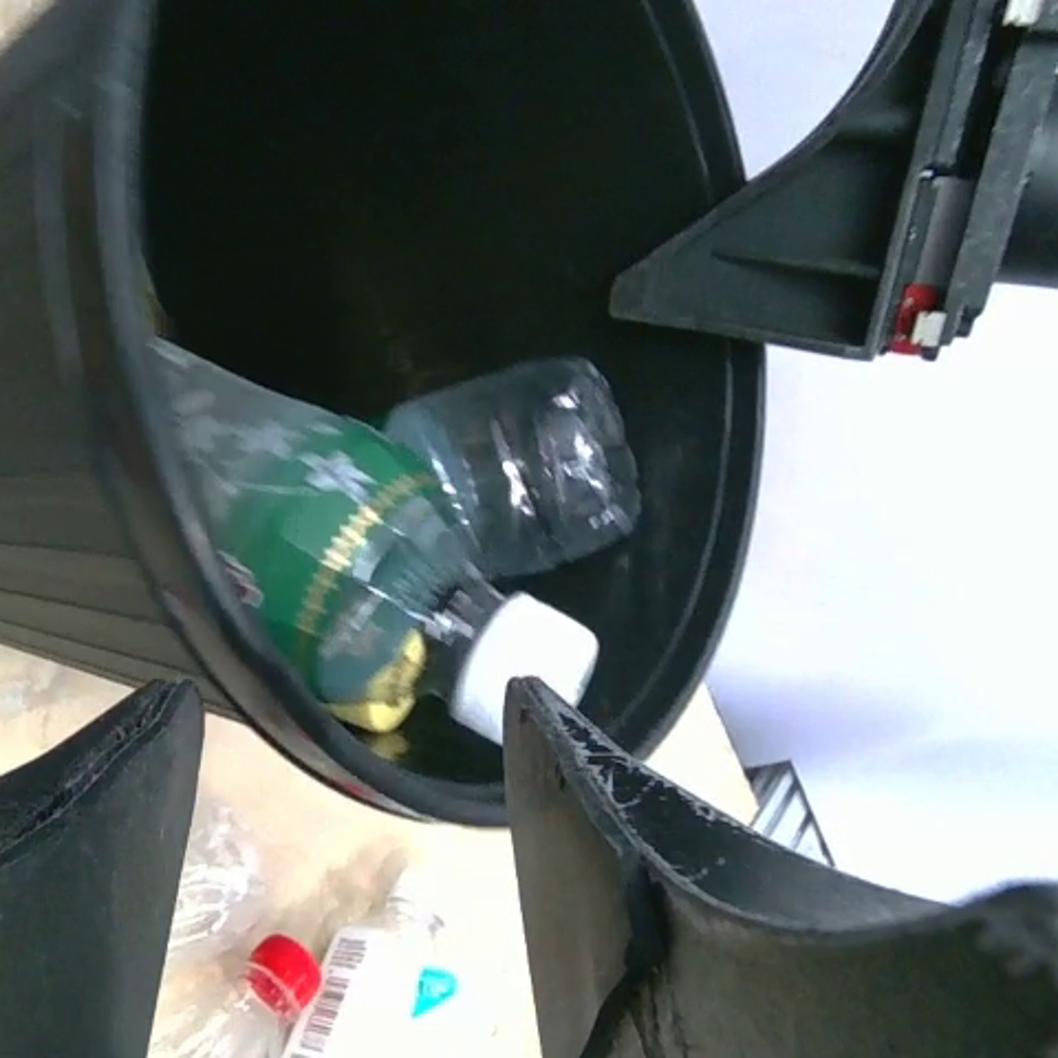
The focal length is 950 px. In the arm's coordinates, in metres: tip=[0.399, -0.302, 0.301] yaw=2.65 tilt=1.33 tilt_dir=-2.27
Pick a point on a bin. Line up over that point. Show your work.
Bin: pixel (380, 175)
Where the gripper would land: (303, 706)
Error right in the image ≈ 0.064 m
Error up in the image ≈ 0.201 m
Image right, in the arm's axes = (cos(yaw), sin(yaw)) = (cos(2.65), sin(2.65)) = (-0.882, 0.472)
Image up, in the arm's axes = (-sin(yaw), cos(yaw)) = (-0.472, -0.882)
Move = error right × image right + error up × image up = 0.064 × (-0.882, 0.472) + 0.201 × (-0.472, -0.882) = (-0.151, -0.147) m
Target = tip + move = (0.399, -0.302) + (-0.151, -0.147) = (0.248, -0.449) m
Distance to move = √((-0.151)² + (-0.147)²) = 0.211 m
Lined up before moving (within 0.02 m)? 0.211 ≥ 0.02, so no
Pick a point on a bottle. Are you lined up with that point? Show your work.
Bottle: pixel (523, 483)
Where the gripper would land: (303, 706)
Error right in the image ≈ 0.096 m
Error up in the image ≈ 0.086 m
Image right, in the arm's axes = (cos(yaw), sin(yaw)) = (cos(2.65), sin(2.65)) = (-0.882, 0.472)
Image up, in the arm's axes = (-sin(yaw), cos(yaw)) = (-0.472, -0.882)
Move = error right × image right + error up × image up = 0.096 × (-0.882, 0.472) + 0.086 × (-0.472, -0.882) = (-0.125, -0.031) m
Target = tip + move = (0.399, -0.302) + (-0.125, -0.031) = (0.274, -0.333) m
Distance to move = √((-0.125)² + (-0.031)²) = 0.129 m
Lined up (within 0.02 m)? 0.129 ≥ 0.02, so no
